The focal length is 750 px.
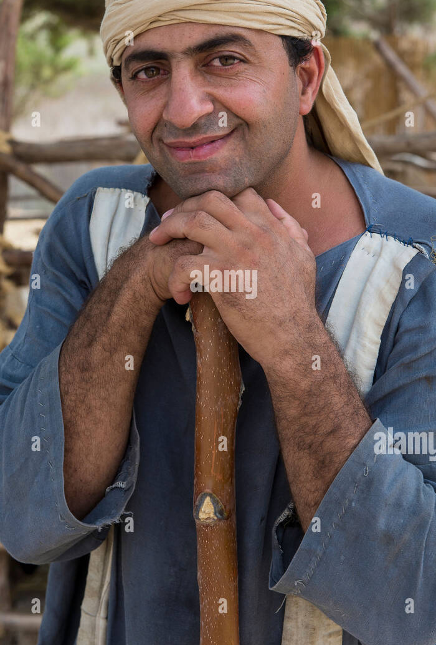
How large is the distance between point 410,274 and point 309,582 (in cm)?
56

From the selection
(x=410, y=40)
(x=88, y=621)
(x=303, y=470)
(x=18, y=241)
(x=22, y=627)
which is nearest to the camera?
(x=303, y=470)

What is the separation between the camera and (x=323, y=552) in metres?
1.22

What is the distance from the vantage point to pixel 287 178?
1485mm

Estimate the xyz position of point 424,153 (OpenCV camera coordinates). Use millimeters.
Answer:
(937, -768, 3392)

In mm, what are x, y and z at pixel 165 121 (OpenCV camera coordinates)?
(-93, -357, 1332)

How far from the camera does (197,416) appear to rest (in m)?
1.34

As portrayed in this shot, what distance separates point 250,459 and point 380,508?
1.08ft

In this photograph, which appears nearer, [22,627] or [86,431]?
[86,431]

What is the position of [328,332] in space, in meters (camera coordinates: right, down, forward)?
(0.19, 0.02, 1.27)

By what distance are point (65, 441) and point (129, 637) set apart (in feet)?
1.54

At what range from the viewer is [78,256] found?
162 cm

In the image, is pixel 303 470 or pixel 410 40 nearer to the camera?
pixel 303 470

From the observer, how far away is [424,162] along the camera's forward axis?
459cm

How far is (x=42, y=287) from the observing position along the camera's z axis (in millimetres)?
1592

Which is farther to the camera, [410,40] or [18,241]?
[410,40]

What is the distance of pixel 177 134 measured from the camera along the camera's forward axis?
1310 mm

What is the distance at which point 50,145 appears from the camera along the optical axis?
3190 millimetres

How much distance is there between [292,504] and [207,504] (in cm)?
16

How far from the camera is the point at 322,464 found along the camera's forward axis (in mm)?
1216

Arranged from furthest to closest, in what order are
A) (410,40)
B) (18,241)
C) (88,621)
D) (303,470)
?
(410,40)
(18,241)
(88,621)
(303,470)

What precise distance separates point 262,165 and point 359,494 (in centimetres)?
60

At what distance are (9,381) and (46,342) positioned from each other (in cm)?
11
